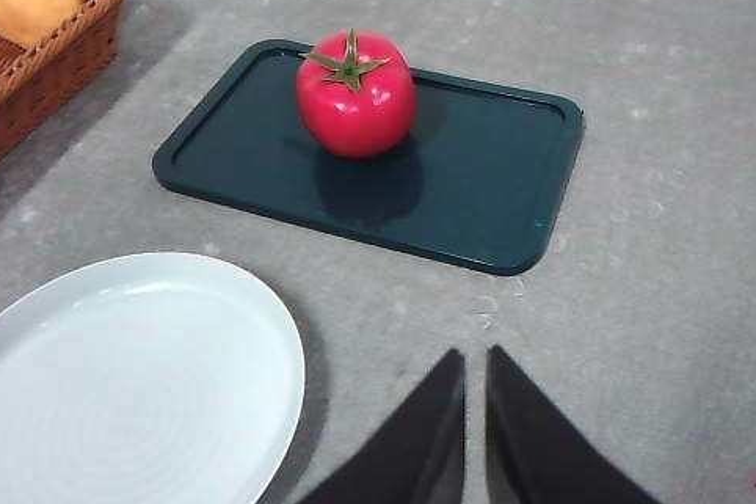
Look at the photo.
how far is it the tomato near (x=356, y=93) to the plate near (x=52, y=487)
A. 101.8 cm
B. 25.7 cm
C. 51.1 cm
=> B
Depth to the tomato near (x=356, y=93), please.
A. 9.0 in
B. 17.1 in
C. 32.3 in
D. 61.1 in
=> B
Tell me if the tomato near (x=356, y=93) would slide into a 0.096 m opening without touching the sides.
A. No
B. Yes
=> B
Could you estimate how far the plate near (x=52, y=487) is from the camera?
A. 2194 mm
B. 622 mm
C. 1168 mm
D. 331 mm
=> D
